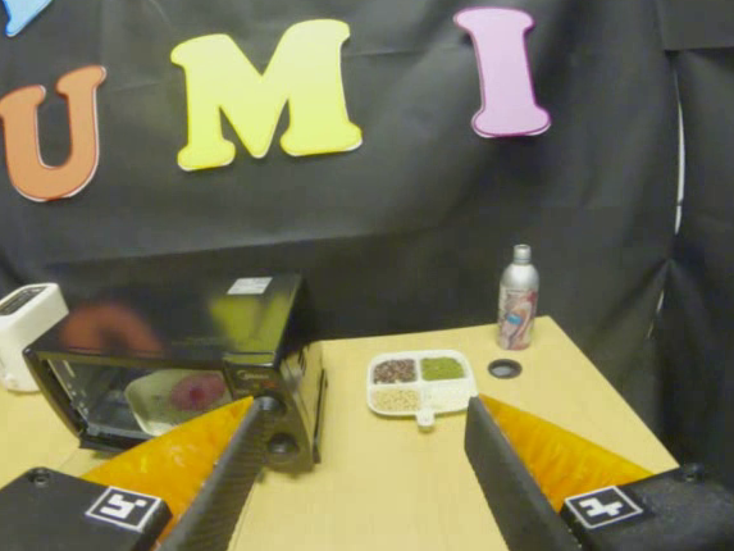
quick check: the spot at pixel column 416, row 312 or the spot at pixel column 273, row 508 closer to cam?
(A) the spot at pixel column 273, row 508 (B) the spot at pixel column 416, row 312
A
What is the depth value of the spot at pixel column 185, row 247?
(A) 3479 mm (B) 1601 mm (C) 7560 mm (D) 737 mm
D
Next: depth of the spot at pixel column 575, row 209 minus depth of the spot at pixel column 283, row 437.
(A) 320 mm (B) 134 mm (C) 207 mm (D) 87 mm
A
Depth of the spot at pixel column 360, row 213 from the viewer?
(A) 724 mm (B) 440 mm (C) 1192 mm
A
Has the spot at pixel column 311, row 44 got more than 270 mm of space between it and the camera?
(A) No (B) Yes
B
